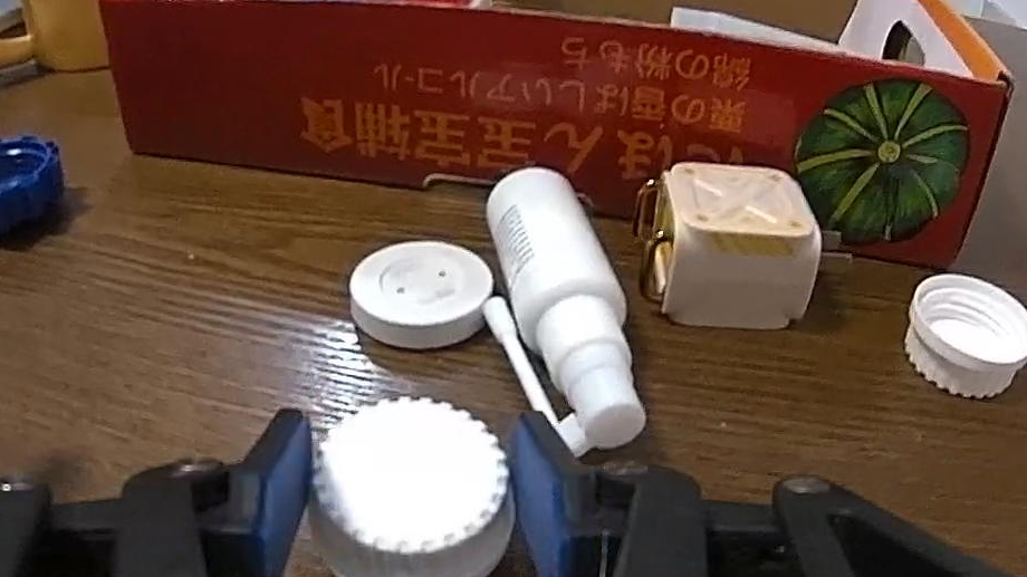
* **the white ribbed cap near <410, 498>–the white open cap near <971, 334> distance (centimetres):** 17.1
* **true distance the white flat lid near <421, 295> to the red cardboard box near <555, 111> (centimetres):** 7.8
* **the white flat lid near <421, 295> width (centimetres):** 3.9
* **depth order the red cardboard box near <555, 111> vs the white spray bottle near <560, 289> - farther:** red cardboard box
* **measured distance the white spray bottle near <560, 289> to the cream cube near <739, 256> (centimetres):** 5.3
